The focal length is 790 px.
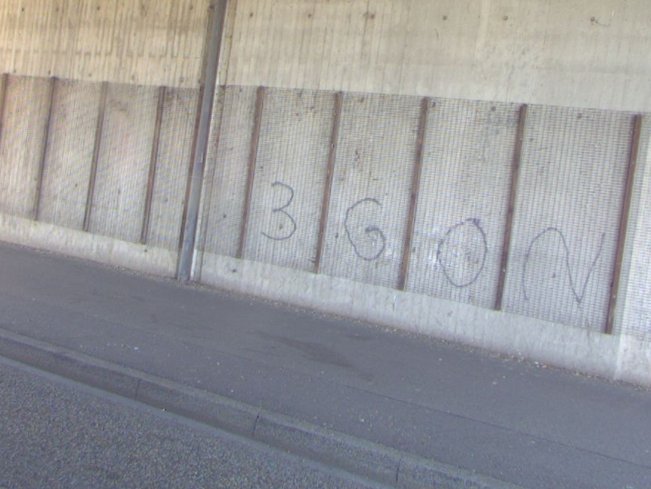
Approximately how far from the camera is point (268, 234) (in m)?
9.34

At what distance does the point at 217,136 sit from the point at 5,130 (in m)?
3.96

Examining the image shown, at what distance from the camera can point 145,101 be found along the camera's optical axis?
10.3 m

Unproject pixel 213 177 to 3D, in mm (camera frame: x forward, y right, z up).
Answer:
(9761, -1413, 806)

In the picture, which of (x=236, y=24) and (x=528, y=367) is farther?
(x=236, y=24)

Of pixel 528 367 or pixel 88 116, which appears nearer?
pixel 528 367

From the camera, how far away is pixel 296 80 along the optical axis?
9.16 metres

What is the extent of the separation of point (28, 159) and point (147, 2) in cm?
294

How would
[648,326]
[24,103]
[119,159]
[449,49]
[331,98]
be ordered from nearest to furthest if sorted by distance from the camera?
[648,326]
[449,49]
[331,98]
[119,159]
[24,103]

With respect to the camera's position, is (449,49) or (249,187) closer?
(449,49)

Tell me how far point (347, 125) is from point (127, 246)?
353 centimetres

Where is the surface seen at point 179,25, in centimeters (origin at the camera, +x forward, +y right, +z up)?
(1000, -190, 274)

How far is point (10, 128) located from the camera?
11.6 meters

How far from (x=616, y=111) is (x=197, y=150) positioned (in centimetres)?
494

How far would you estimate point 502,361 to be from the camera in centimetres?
769

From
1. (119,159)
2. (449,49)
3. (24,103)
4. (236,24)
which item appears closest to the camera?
(449,49)

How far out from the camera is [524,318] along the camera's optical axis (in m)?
7.92

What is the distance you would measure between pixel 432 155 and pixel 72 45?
569 cm

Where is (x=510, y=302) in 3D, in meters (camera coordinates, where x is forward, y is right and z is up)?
(7.98, 1.84, -0.55)

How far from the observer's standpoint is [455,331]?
8224 millimetres

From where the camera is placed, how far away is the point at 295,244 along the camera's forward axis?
9.17 metres

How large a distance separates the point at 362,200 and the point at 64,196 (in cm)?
467

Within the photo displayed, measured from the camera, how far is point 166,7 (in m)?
10.1
